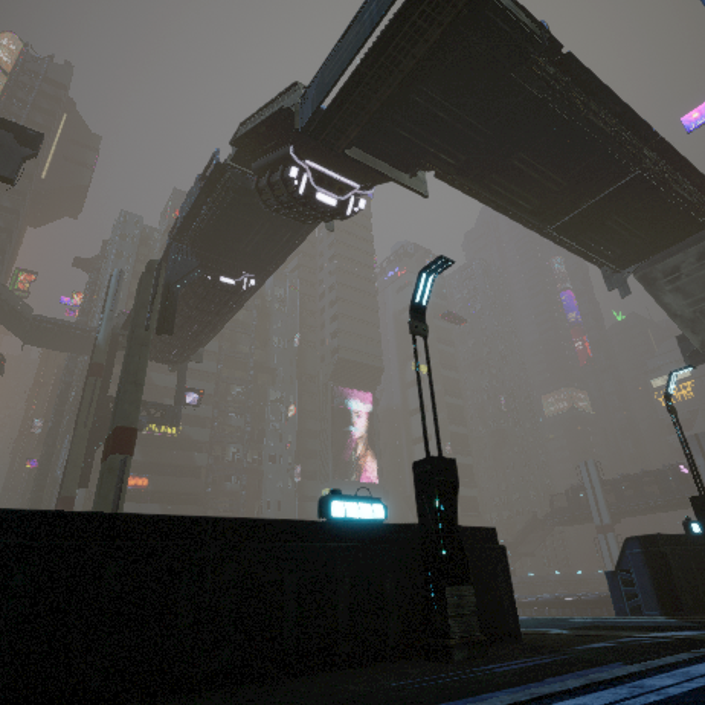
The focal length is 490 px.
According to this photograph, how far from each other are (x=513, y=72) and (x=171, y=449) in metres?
54.2

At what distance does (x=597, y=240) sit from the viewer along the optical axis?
69.4ft

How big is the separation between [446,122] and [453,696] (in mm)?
15020

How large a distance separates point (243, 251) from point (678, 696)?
24.3 metres

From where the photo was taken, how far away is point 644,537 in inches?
552

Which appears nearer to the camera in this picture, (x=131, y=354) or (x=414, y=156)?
(x=414, y=156)

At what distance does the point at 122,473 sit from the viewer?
59.2 ft

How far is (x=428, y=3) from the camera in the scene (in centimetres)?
1140

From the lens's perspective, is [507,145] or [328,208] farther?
[328,208]

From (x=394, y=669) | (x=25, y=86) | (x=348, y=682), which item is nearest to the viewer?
(x=348, y=682)

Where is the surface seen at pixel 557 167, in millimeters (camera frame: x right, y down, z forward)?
(7421, -6766, 17145)

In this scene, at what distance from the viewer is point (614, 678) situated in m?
5.47

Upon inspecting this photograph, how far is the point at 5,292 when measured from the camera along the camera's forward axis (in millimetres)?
49320

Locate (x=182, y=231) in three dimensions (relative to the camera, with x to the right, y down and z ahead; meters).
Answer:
(-8.83, -6.40, 25.13)

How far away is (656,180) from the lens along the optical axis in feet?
59.5

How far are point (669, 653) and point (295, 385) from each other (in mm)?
68655

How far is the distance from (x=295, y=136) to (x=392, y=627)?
572 inches

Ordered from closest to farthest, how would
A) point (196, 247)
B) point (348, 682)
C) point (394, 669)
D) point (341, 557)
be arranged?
point (348, 682) < point (394, 669) < point (341, 557) < point (196, 247)

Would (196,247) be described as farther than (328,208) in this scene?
Yes

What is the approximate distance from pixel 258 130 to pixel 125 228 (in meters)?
56.7

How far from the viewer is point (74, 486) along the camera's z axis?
31364 millimetres

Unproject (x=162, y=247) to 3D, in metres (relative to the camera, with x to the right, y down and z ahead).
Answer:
(-26.86, -15.08, 68.67)

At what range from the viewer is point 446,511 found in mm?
8818
